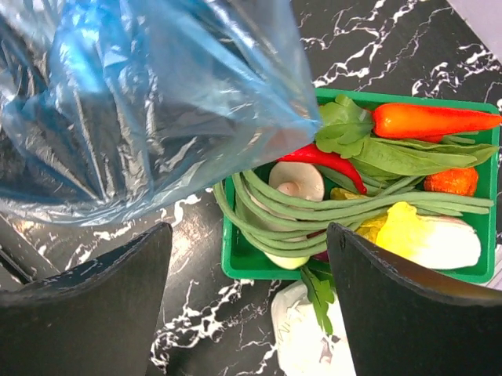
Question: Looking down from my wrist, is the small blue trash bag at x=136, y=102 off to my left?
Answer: yes

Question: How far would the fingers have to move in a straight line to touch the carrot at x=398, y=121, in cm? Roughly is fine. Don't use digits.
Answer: thirty-two centimetres

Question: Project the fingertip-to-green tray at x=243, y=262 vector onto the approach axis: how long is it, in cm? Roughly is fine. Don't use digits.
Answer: eleven centimetres

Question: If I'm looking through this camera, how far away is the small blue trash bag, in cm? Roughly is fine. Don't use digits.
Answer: fifteen centimetres

